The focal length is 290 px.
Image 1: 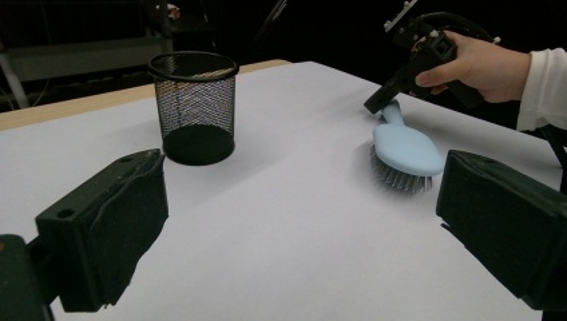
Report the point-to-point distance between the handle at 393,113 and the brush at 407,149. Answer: 13.1 centimetres
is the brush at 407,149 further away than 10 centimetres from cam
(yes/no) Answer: yes
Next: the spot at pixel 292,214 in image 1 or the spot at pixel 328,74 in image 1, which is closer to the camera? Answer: the spot at pixel 292,214 in image 1
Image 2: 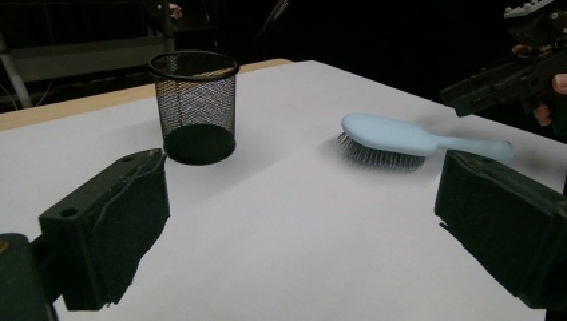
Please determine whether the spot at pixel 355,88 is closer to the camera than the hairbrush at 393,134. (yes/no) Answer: no
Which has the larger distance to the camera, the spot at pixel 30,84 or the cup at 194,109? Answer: the spot at pixel 30,84
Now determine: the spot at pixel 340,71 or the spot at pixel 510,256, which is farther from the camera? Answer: the spot at pixel 340,71
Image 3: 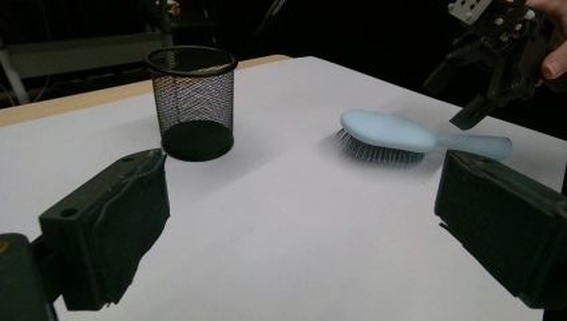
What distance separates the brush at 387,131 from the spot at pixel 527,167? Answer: 21.2 centimetres
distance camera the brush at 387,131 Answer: 33.7 centimetres
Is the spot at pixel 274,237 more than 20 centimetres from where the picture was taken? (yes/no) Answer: yes
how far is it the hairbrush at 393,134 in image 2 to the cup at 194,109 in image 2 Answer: 22.4 centimetres
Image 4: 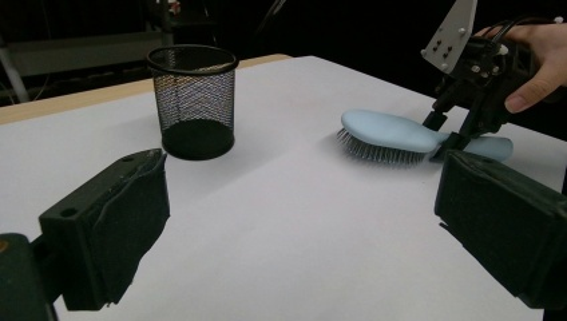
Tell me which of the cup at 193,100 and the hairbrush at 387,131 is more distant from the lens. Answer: the hairbrush
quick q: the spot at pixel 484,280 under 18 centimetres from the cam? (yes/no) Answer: no
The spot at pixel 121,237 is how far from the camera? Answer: 6.6 centimetres
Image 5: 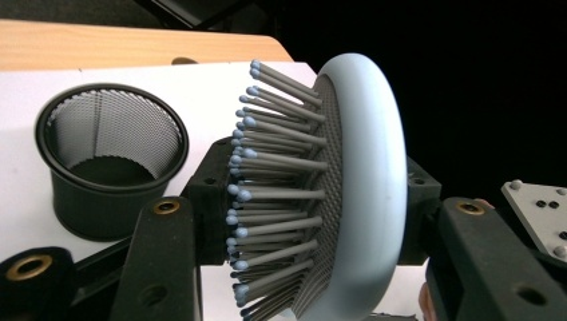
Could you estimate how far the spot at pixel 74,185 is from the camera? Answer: 16.6 centimetres
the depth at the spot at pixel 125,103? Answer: 22.3 centimetres
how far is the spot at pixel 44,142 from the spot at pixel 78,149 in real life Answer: 8.2 centimetres
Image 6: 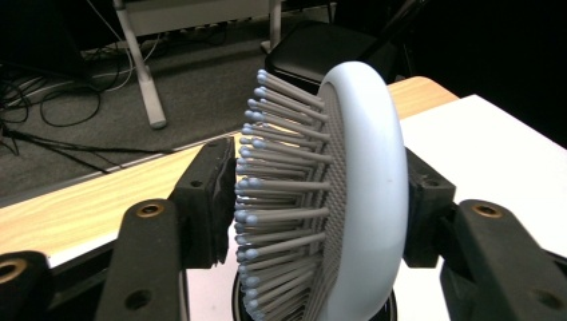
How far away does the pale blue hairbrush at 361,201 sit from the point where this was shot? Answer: 6.8 centimetres
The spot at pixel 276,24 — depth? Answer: 147.9 centimetres
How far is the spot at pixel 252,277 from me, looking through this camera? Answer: 8.3 centimetres
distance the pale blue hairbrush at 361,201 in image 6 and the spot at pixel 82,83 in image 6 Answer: 169.3 centimetres
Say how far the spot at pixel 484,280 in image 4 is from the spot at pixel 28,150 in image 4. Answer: 44.3 centimetres
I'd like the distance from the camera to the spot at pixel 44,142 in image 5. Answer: 16.7 centimetres
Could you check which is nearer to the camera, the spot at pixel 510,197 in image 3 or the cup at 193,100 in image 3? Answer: the spot at pixel 510,197 in image 3
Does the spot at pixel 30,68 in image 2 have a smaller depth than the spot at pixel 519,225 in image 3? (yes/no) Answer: no
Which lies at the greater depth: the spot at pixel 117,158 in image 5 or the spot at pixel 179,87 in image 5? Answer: the spot at pixel 179,87 in image 5
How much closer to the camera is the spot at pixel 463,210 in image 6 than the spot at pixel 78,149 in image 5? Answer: 16.9 centimetres
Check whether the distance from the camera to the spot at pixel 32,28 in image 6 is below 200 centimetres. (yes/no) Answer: yes
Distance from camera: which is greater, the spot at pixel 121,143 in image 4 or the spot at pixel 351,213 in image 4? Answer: the spot at pixel 121,143 in image 4
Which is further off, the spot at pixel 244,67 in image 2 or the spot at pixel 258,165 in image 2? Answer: the spot at pixel 244,67 in image 2
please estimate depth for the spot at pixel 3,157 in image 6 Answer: 116.8 centimetres
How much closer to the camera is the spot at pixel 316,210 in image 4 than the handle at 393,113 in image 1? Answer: 16.3 centimetres
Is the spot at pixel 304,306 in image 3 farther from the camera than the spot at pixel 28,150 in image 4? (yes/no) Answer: no
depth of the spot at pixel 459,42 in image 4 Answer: 28.1 centimetres
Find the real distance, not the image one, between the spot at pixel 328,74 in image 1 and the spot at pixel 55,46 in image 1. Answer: 140.0 centimetres
